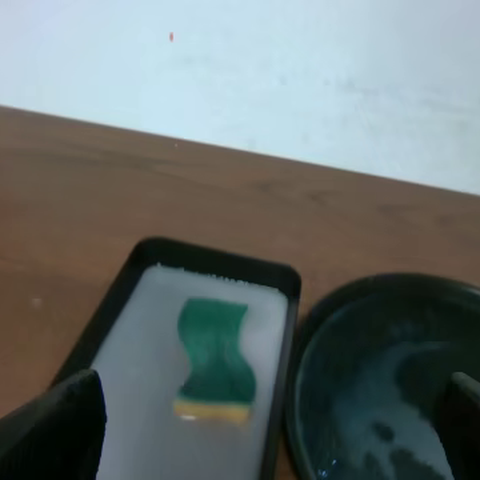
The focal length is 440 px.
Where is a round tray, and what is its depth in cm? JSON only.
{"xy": [404, 328], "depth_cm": 49.0}
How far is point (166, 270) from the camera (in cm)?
50.5
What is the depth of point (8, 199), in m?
0.562
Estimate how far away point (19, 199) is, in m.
0.565
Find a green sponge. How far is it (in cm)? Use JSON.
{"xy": [218, 391], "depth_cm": 36.8}
